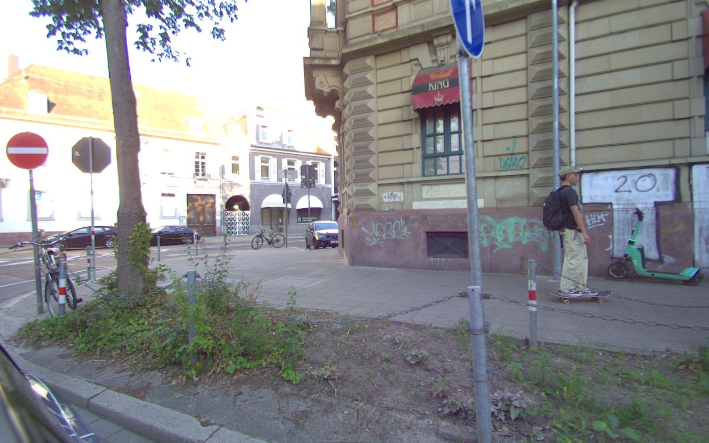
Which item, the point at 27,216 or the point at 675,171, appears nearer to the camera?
the point at 675,171

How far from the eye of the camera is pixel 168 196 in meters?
30.5

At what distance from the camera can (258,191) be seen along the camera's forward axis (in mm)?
35559

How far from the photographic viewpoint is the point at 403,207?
8433 mm

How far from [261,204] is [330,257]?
25.5 m

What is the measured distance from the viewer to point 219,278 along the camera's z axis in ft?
27.1

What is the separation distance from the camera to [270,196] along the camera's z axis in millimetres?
36340

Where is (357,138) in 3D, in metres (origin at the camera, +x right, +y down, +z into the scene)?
(0.21, -1.90, 8.85)

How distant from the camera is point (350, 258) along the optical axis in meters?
9.03

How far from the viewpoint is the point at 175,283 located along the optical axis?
7864mm

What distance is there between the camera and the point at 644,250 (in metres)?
6.00

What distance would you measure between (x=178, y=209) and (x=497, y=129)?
29247 mm

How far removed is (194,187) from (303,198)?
10977 millimetres

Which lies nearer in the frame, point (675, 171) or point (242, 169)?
point (675, 171)

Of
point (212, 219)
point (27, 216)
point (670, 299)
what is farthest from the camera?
point (212, 219)

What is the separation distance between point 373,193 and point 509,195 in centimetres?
294

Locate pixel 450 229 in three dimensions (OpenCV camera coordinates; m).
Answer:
(2.13, 0.18, 7.73)

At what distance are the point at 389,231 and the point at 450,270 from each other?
1.58 metres

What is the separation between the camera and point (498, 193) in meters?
7.46

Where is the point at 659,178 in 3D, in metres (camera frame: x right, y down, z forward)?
(5.27, -0.69, 6.26)

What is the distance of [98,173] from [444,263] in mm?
8688

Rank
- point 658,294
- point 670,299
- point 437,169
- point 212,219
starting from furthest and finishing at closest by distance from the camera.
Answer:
point 212,219, point 437,169, point 658,294, point 670,299

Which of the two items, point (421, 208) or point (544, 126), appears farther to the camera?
point (421, 208)
